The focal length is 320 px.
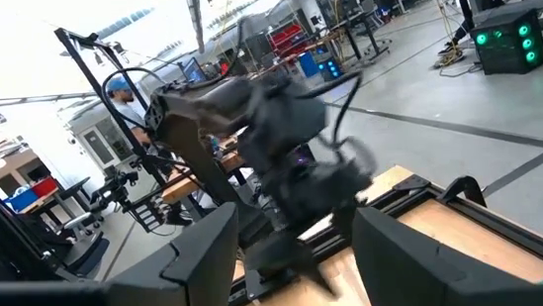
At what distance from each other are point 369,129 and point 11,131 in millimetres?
4630

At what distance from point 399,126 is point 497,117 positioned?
0.840 metres

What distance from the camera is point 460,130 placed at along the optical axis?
251.2 cm

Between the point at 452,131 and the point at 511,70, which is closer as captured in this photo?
the point at 452,131

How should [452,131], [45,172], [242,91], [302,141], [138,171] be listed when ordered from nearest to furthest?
[302,141], [242,91], [138,171], [452,131], [45,172]

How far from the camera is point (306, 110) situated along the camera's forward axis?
30.9 cm

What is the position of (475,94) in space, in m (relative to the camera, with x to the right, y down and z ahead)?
(1.851, -0.529, 2.925)

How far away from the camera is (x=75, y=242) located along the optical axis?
279.7 centimetres

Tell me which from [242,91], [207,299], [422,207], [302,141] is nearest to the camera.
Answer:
[207,299]

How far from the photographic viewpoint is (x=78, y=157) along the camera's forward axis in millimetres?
4672

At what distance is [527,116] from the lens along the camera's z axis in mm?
2242

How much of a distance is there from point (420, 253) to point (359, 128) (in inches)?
143.25

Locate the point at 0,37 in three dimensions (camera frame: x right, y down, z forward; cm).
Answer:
(-298.0, -127.1, 349.3)

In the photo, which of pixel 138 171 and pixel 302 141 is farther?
pixel 138 171

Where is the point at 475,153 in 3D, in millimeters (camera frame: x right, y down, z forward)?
(1365, 7, 2149)

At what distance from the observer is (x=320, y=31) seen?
5249mm

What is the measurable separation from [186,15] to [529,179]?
4713 millimetres

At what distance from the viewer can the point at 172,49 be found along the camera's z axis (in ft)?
16.024

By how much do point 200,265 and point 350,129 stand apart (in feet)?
12.269

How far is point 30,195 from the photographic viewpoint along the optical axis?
14.000 feet

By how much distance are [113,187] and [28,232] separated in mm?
1378

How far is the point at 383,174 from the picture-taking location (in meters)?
0.817

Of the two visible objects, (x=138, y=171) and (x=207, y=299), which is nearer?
(x=207, y=299)
